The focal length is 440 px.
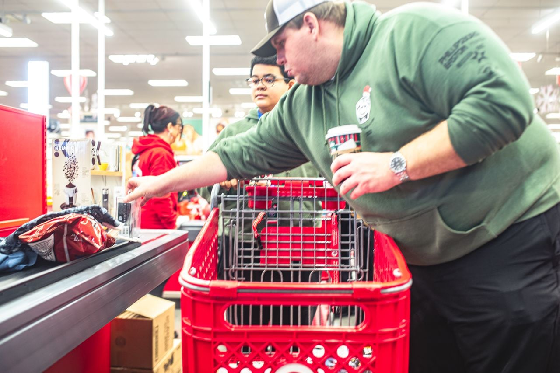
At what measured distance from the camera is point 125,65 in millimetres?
12320

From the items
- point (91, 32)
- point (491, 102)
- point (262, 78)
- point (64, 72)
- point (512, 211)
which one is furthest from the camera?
point (64, 72)

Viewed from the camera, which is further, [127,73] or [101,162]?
[127,73]

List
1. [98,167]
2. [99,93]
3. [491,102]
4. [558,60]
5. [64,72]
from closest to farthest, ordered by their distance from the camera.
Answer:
[491,102] → [98,167] → [99,93] → [558,60] → [64,72]

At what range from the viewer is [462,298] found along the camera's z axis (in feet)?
3.94

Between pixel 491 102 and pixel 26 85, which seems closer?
pixel 491 102

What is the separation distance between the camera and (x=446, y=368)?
1.36 m

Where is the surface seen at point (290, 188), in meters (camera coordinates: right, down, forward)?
(0.04, 0.01, 1.58)

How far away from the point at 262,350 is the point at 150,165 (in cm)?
269

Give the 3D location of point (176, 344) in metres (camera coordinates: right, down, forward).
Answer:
(-0.56, 0.86, 2.37)

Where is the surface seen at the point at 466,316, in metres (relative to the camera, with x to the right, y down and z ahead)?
(0.51, 0.35, 1.19)

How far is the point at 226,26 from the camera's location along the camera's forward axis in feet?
30.1

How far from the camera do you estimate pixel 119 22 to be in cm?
888

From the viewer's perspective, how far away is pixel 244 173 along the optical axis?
1.50m

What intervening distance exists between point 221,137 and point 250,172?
941mm

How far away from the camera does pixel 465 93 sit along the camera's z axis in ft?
3.11

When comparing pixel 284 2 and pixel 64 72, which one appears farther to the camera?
pixel 64 72

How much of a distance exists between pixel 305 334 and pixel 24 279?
26.5 inches

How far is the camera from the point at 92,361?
173 cm

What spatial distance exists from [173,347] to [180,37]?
29.0ft

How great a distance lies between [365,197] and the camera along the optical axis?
3.95 feet

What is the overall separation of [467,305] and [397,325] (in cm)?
36

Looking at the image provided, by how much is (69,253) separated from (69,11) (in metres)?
8.62
